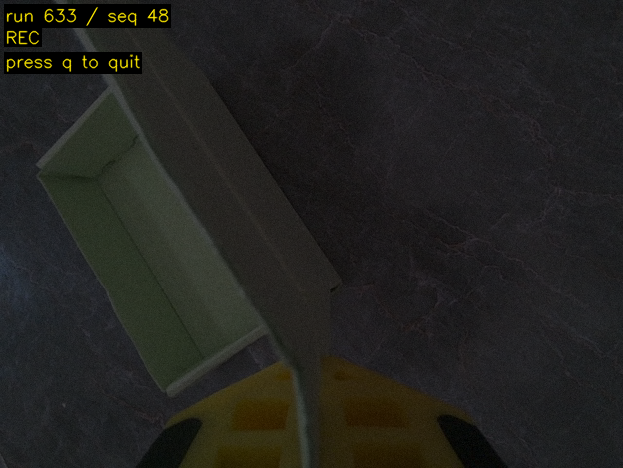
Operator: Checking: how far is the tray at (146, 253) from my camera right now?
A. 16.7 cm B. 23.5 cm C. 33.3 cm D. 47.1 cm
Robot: B.
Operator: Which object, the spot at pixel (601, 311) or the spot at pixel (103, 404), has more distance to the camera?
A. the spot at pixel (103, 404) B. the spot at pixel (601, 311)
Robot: A.
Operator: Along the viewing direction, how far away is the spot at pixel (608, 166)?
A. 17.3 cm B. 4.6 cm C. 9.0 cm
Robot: A.
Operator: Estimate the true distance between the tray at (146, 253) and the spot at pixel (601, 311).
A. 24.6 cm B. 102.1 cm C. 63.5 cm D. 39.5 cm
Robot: A.
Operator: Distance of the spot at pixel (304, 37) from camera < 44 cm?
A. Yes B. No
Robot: A.
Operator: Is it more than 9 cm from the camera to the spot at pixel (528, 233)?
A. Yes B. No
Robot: A.
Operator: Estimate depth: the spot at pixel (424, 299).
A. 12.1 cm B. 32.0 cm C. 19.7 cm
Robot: C.
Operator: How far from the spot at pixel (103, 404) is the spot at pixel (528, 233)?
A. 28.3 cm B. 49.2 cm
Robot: A.
